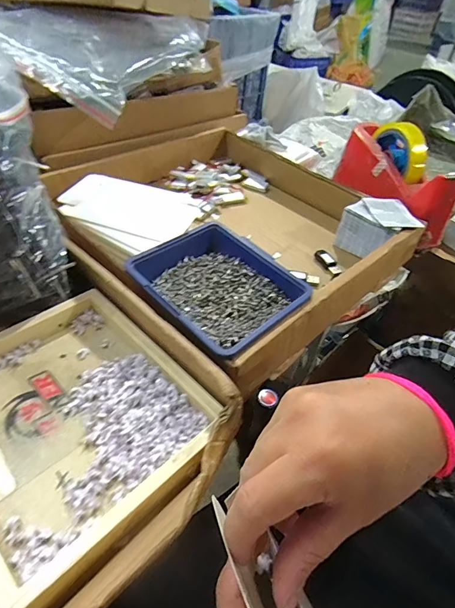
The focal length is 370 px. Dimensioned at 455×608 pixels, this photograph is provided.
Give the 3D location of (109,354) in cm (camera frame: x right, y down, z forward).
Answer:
(-10.7, 4.6, 33.5)

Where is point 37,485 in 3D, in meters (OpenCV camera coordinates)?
(-0.129, 0.123, 0.251)

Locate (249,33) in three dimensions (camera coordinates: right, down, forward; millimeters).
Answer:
(89, -1073, 1465)

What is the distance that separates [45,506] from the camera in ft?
0.792

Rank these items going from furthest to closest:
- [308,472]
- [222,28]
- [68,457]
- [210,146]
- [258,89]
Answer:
[258,89], [222,28], [210,146], [68,457], [308,472]

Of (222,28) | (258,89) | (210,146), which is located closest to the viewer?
(210,146)

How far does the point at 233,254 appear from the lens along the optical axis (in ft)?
1.293

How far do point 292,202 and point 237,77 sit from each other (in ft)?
4.159

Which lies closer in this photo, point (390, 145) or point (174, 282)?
point (174, 282)

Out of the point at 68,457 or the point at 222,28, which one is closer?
the point at 68,457

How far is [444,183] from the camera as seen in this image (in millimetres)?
451

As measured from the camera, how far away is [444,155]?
1241mm

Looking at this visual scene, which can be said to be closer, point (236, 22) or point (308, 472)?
point (308, 472)

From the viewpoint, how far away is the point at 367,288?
0.421m

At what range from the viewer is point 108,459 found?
10.38 inches

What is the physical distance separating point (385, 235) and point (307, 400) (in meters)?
0.340

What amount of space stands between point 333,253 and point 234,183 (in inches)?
8.15

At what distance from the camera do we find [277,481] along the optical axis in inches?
6.23

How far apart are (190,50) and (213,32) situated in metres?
0.999

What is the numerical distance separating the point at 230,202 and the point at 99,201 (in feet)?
0.617

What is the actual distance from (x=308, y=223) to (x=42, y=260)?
35.3 cm

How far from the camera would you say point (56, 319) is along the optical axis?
1.137 ft

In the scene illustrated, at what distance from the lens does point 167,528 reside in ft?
0.732
